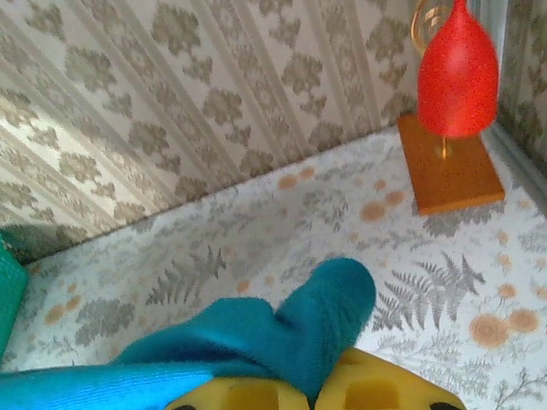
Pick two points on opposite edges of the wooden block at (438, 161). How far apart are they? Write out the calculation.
Actual span ~ 11.8 cm
Edges: (408, 169), (485, 150)
Span in the image = sqrt((485 - 408)**2 + (169 - 150)**2) = 79 px
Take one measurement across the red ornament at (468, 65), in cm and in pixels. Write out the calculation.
Actual span ~ 7.0 cm
Edges: (420, 65), (498, 65)
Span in the image = 498 - 420 = 78 px
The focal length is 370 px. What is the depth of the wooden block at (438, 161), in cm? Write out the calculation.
Depth = focal length * actual span / span in the image = 370 * 11.8 / 79 = 55.3 cm
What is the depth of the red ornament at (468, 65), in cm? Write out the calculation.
Depth = focal length * actual span / span in the image = 370 * 7.0 / 78 = 33.2 cm
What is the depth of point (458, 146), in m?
0.587
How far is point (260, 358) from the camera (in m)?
0.076
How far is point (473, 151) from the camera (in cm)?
57.0
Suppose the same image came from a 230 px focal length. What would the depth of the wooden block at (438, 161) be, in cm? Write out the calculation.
Depth = focal length * actual span / span in the image = 230 * 11.8 / 79 = 34.4 cm
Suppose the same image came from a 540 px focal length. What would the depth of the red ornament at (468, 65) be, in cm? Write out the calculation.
Depth = focal length * actual span / span in the image = 540 * 7.0 / 78 = 48.5 cm
